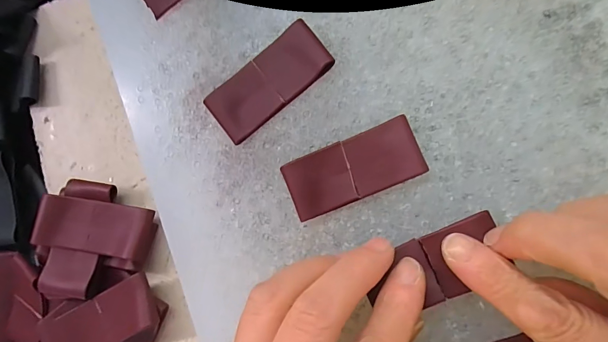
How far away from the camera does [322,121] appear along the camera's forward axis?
167 mm

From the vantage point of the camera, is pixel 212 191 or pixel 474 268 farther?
pixel 212 191

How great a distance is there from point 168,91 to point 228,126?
0.134 ft

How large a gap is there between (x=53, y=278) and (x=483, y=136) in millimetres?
221

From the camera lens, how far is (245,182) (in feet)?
0.56

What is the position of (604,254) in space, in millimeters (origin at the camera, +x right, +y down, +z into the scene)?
(82, 23, 97)

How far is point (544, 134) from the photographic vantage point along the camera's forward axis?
0.490 feet

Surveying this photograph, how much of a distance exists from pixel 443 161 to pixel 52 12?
251 mm

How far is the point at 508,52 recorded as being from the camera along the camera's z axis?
154 millimetres

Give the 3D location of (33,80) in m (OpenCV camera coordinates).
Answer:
(-0.166, -0.055, 0.216)

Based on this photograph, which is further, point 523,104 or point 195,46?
point 195,46

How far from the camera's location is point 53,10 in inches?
8.84

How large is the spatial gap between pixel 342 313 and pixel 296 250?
0.05m

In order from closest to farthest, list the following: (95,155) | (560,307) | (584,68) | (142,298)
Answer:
(560,307) → (584,68) → (142,298) → (95,155)

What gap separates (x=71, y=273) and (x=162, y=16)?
0.14 m

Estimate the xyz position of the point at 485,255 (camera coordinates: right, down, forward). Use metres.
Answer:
(0.068, 0.031, 0.132)

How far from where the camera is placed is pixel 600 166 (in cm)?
14.5

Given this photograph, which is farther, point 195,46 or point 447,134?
point 195,46

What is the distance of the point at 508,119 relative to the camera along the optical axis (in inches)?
5.99

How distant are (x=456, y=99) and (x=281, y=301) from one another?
0.11 meters

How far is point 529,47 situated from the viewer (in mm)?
152

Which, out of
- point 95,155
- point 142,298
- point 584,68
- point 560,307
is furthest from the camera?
point 95,155

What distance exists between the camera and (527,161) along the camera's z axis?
150 mm
